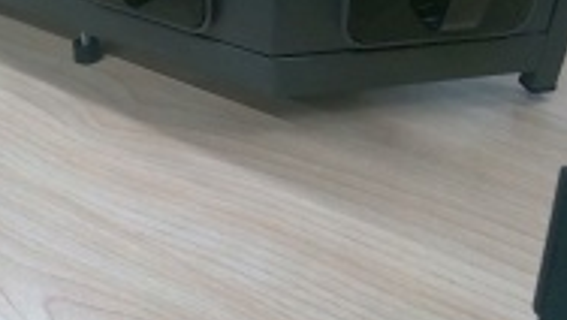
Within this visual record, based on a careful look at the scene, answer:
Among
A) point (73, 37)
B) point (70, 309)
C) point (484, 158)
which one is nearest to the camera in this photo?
point (70, 309)

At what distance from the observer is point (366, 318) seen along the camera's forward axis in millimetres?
229

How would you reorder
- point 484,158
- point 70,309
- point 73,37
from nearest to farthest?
point 70,309 → point 484,158 → point 73,37

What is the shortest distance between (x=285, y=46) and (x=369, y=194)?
0.231ft

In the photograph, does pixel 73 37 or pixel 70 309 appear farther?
pixel 73 37

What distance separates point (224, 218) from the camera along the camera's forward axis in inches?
10.46

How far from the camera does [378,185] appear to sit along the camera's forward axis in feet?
0.93

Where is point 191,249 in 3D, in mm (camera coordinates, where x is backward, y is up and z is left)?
(-252, -34, 36)

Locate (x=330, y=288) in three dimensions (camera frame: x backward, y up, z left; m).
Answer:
(-0.239, -0.045, -0.016)

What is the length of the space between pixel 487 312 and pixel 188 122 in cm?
15.8

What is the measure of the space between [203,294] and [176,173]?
70 millimetres

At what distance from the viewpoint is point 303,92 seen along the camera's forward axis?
294 millimetres

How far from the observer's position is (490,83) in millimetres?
347

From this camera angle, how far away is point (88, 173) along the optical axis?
286 mm

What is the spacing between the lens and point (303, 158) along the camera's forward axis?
0.30 metres

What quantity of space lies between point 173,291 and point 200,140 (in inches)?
3.61

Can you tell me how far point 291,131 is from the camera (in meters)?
0.31

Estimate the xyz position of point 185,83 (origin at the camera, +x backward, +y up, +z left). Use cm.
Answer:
(-34.6, 4.1, 5.3)

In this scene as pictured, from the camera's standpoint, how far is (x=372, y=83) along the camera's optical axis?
298 mm

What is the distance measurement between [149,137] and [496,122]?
6.34 inches

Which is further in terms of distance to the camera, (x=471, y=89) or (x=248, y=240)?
(x=471, y=89)

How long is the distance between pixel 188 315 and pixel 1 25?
0.878ft
